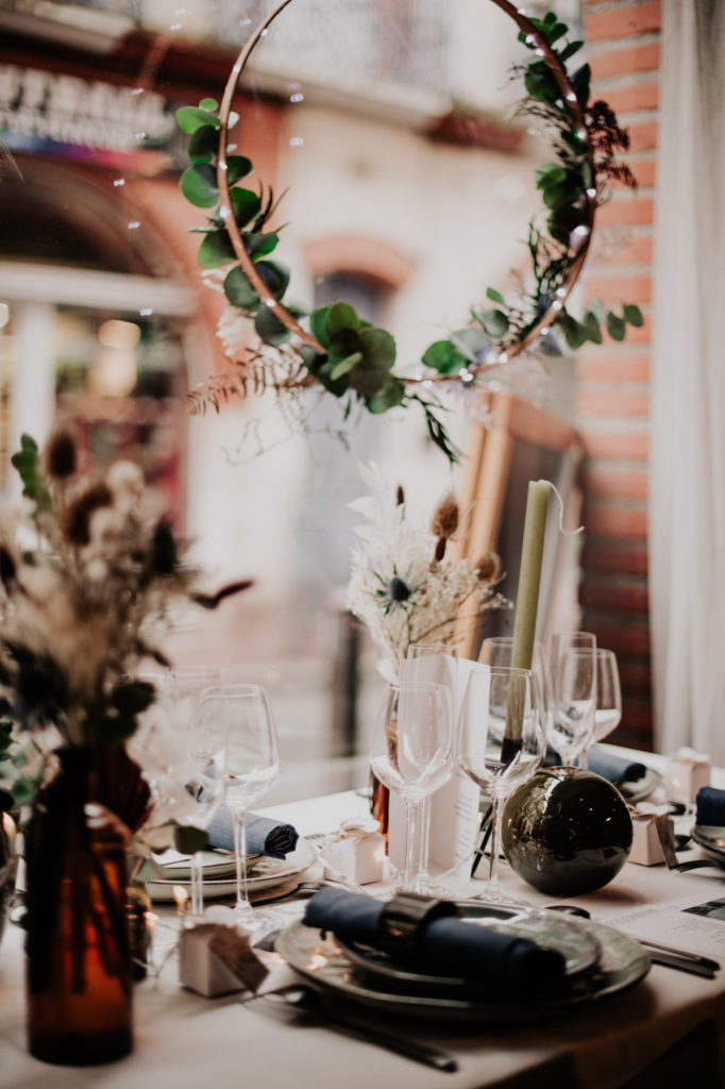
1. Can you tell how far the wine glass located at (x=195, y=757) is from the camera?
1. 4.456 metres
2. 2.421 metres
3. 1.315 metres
3. 1.315 metres
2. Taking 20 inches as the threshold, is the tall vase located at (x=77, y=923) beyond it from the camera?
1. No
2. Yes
2. Yes
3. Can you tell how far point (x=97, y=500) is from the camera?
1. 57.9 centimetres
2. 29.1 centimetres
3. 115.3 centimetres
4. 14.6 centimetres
3. 115.3 centimetres
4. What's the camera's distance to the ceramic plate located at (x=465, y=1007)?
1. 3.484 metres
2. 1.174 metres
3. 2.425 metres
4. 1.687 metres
2. 1.174 metres
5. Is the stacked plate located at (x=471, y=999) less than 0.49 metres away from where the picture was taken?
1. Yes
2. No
2. No
